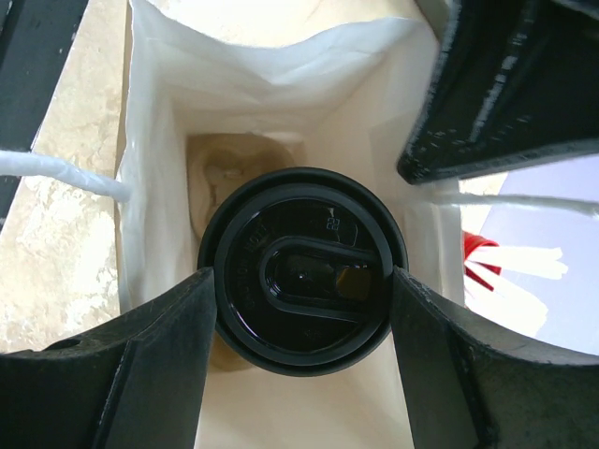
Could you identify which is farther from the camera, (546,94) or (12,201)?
(12,201)

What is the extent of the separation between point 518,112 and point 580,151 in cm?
2.0

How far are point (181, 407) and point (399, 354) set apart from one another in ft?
0.23

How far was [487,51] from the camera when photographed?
11.1cm

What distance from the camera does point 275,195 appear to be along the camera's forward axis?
0.477ft

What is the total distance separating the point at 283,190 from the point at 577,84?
0.10 m

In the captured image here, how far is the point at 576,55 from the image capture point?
96 mm

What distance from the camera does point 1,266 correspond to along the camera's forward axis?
0.32 m

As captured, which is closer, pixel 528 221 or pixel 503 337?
pixel 503 337

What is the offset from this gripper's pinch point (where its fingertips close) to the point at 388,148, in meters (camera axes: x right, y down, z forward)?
(0.043, -0.060, 0.039)

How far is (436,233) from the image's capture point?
16.2cm

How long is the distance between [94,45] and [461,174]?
323 millimetres

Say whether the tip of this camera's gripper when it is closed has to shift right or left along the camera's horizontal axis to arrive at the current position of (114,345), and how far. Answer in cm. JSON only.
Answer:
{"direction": "left", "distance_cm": 3.5}

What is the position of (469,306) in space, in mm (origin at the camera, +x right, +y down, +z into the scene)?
(213, 100, 480)

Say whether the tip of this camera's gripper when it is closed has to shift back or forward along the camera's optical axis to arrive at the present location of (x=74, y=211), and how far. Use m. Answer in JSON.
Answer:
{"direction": "forward", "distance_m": 0.189}

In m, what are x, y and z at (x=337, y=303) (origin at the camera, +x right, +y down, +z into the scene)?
(0.012, 0.029, 0.147)

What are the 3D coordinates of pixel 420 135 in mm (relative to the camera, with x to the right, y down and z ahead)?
(45, -37, 144)

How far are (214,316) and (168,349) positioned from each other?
4.4 cm

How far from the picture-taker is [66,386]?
5.2 cm

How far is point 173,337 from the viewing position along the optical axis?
92mm

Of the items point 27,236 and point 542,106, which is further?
point 27,236

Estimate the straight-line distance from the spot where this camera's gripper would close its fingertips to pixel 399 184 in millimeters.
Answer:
70

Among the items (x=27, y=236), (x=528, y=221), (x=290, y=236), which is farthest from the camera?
(x=528, y=221)

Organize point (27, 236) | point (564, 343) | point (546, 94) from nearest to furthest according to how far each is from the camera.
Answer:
1. point (546, 94)
2. point (27, 236)
3. point (564, 343)

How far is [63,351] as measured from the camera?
0.212 feet

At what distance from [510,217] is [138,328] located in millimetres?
749

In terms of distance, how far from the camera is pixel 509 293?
48.7 cm
